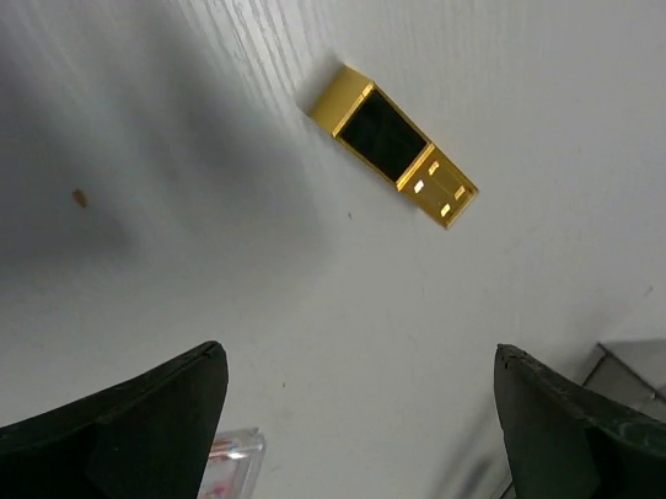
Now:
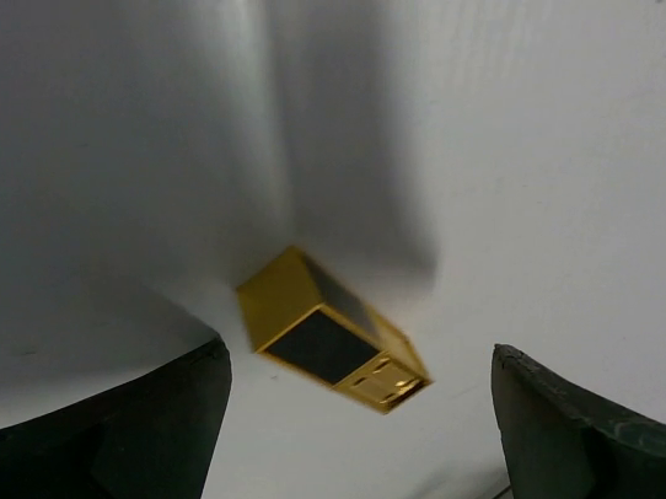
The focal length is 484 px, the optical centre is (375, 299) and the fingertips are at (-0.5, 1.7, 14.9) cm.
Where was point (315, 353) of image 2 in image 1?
[376, 142]
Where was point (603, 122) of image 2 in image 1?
out of view
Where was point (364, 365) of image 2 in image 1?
[418, 161]
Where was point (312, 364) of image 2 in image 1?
[375, 155]
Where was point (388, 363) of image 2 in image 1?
[439, 161]
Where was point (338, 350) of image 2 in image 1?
[394, 141]
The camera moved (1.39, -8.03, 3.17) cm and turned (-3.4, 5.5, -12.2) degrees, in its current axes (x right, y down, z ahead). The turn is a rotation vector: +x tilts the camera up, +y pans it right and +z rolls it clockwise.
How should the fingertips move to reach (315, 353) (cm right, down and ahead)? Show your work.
Match in image 1: (376, 142)
Lens distortion: small
With the camera's turn undone = (376, 142) rotated by (3.4, -5.5, 12.2) degrees = (366, 108)
Disparity in y = 108 - 353 = -245 px
Pixels from centre = 108 - 299 = -191 px
Depth = (focal length × move down - pixels from centre × move ahead) / disparity = (484 × (-8.03) - (-191) × 3.17) / (-245) = (-3886.52 - (-605.47)) / (-245) = -3281.05 / (-245) = 13.4 cm
Right of the camera = (x - centre x) × depth / focal length = (315 - 375) × 13.4 / 484 = -1.7 cm
Down from the camera = (y - centre y) × depth / focal length = (353 - 299) × 13.4 / 484 = 1.5 cm
From the fingertips = (right, down, depth) - fingertips = (-1.7, 1.5, 13.4) - (-0.5, 1.7, 14.9) = (-1.2, -0.2, -1.5) cm
Between the fingers? maybe
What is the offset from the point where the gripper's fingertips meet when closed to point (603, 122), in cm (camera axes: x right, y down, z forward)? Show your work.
Match in image 1: out of view, so can't triangulate
Depth by eye ≈ 14.5 cm
Right of the camera = (x - centre x) × depth / focal length = (603 - 375) × 14.5 / 484 = 6.8 cm
Down from the camera = (y - centre y) × depth / focal length = (122 - 299) × 14.5 / 484 = -5.3 cm
From the fingertips = (right, down, depth) - fingertips = (6.8, -5.3, 14.5) - (-0.5, 1.7, 14.9) = (7.3, -7.0, -0.4) cm
Between the fingers? no
